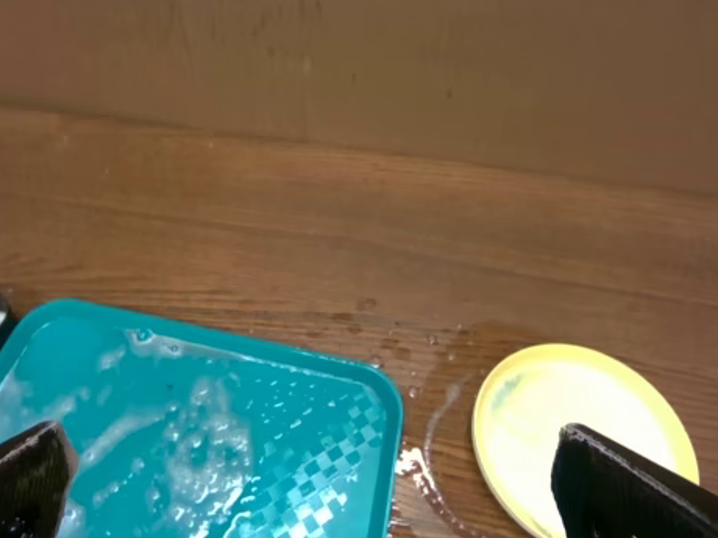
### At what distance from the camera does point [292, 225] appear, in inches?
Maybe 24.3 in.

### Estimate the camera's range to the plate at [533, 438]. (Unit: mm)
Estimated at 483 mm.

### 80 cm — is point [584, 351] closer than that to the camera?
yep

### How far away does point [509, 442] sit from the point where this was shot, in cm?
Its depth is about 48.0 cm.

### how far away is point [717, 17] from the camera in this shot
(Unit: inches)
Roughly 19.9 in from the viewpoint.

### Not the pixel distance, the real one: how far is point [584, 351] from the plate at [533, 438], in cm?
I get 9.8 cm.

